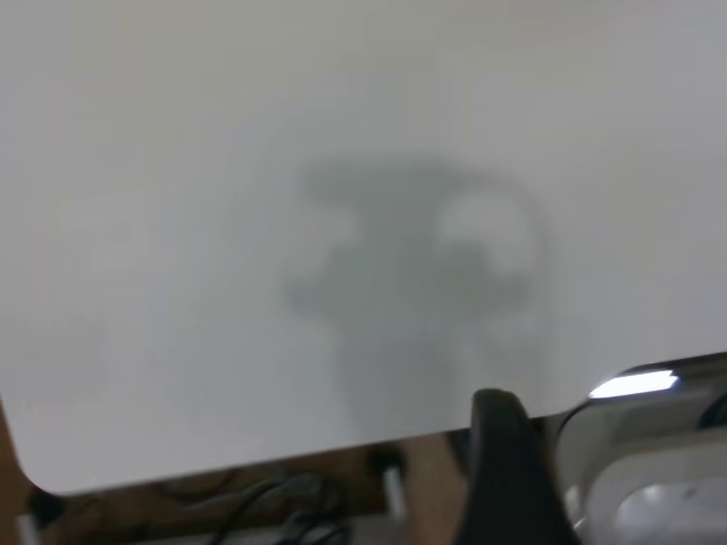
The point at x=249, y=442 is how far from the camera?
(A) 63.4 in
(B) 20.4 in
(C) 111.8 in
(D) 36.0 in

(B)

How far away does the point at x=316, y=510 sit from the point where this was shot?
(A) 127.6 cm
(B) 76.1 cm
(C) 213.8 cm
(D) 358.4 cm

(A)

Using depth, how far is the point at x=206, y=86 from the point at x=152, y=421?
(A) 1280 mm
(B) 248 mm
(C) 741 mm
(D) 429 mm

(B)

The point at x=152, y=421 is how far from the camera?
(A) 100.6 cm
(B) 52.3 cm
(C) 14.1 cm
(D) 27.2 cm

(B)

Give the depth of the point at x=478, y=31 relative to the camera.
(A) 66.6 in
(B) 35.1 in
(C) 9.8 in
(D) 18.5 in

(D)

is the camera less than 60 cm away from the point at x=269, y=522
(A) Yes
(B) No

(B)

